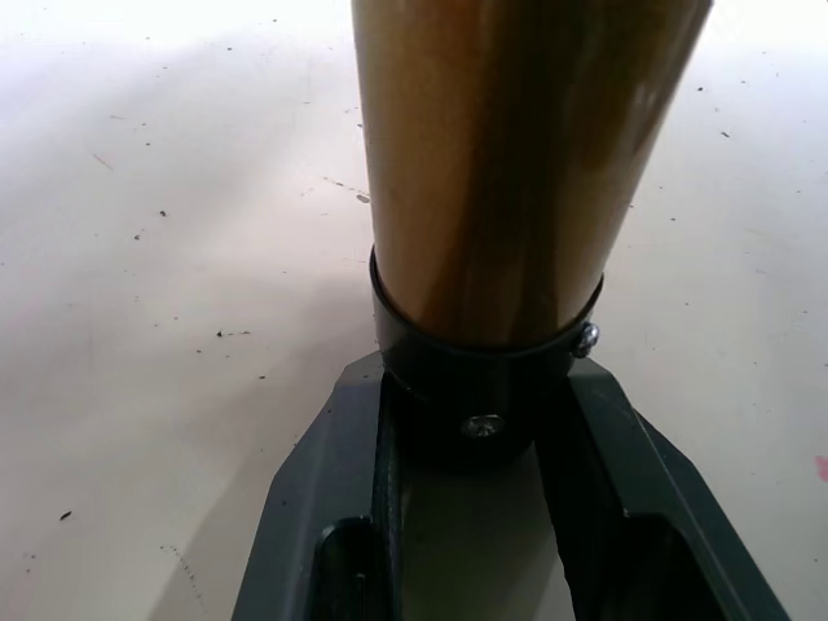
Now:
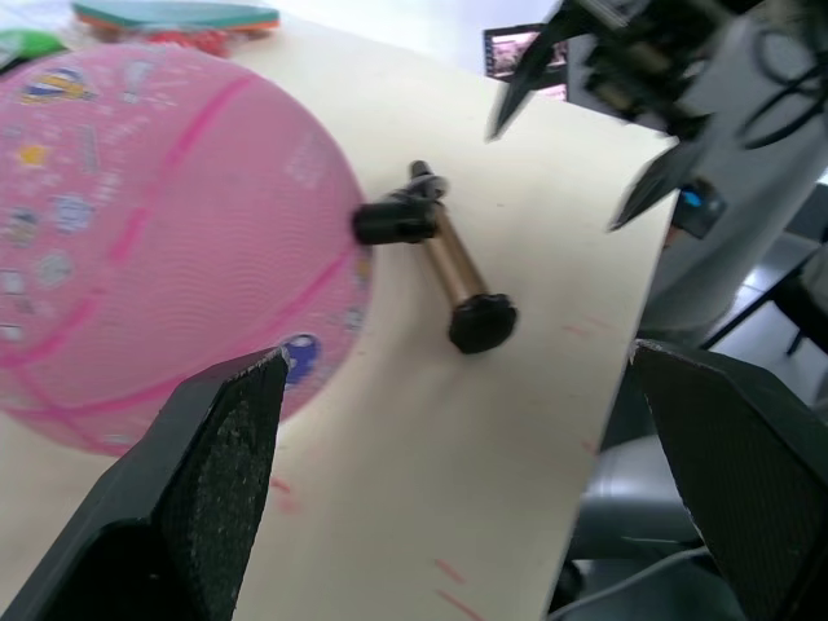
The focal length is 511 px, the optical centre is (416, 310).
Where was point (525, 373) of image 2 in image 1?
out of view
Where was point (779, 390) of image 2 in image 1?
on the gripper
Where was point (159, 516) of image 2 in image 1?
on the gripper
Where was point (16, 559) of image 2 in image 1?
out of view
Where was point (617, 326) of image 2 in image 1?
out of view
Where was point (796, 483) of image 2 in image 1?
on the gripper
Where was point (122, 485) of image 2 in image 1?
on the gripper
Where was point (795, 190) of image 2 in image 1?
out of view
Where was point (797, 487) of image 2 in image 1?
on the gripper
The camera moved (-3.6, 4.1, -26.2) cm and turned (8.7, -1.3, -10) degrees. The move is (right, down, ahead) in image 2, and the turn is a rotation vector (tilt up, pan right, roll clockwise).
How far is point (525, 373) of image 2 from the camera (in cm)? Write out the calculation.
In image 1: out of view, so can't triangulate
Estimated depth ≈ 32.7 cm
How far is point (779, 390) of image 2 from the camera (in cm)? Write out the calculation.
In image 1: it moves with the camera, so can't triangulate
Estimated depth ≈ 7.2 cm
